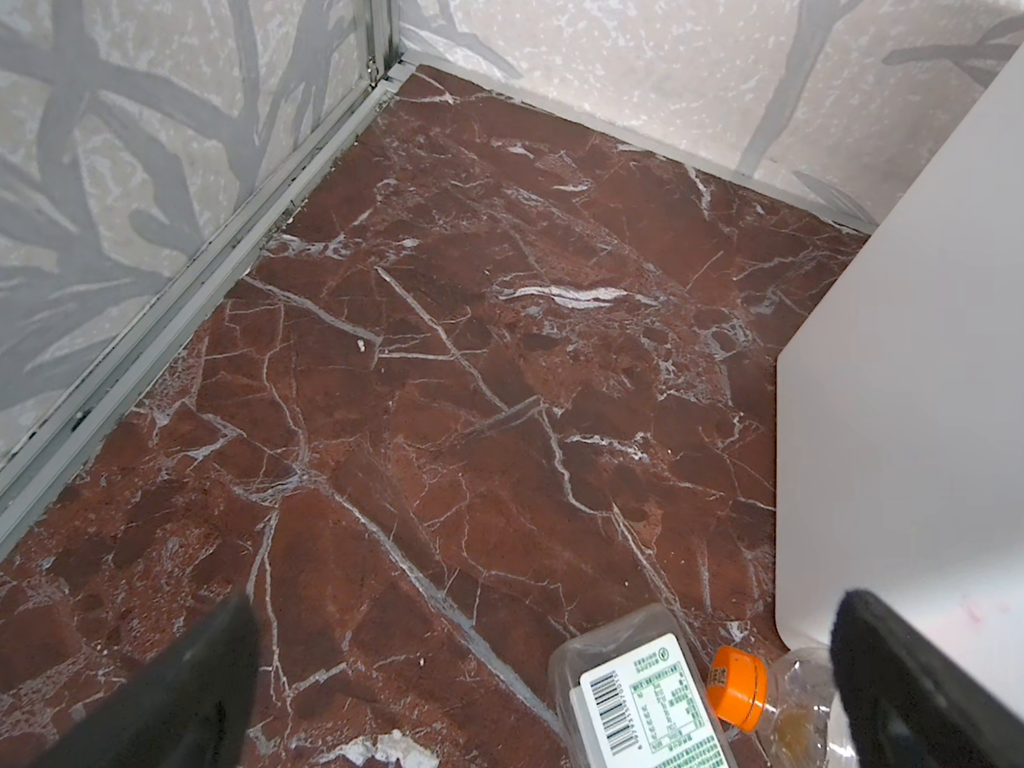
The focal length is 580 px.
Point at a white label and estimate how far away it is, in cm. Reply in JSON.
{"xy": [657, 738], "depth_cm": 26.2}
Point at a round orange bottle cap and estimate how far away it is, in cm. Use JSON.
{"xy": [737, 683], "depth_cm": 27.8}
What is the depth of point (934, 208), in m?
0.284
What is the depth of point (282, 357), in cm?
37.6
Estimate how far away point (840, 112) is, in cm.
51.9
